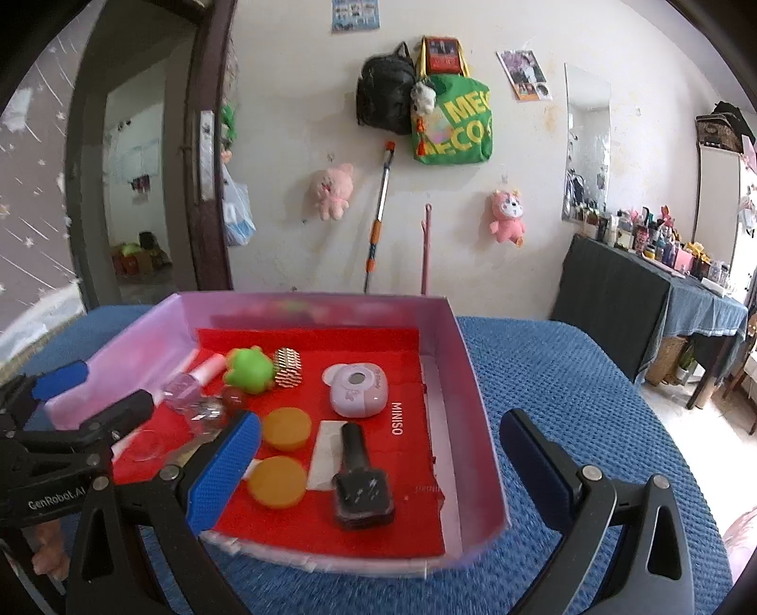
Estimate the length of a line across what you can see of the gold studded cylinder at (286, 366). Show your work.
Actual size: about 3.7 cm
Opposite edges: (286, 347), (288, 387)
Size in pixels = sqrt((288 - 286)^2 + (387 - 347)^2) = 40 px
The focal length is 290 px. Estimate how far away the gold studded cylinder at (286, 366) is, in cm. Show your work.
Distance from the camera = focal length * actual size / size in pixels = 290 * 3.7 / 40 = 26.8 cm
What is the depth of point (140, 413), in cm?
11.2
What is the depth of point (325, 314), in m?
0.288
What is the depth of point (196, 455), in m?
0.072
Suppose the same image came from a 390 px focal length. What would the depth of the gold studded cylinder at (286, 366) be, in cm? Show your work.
Distance from the camera = focal length * actual size / size in pixels = 390 * 3.7 / 40 = 36.1 cm
